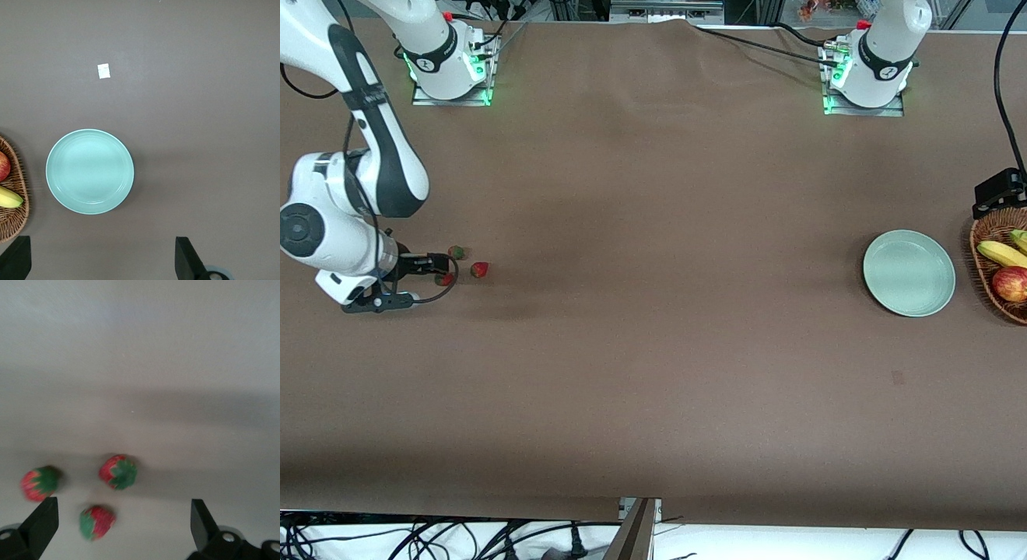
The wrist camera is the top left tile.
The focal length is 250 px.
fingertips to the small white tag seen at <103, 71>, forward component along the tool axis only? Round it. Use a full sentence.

Measured along the approach axis, the fingertips are short of the small white tag seen at <103, 71> by 39cm.

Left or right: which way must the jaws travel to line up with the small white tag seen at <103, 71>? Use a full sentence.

The lateral correction needed for the small white tag seen at <103, 71> is to the left.

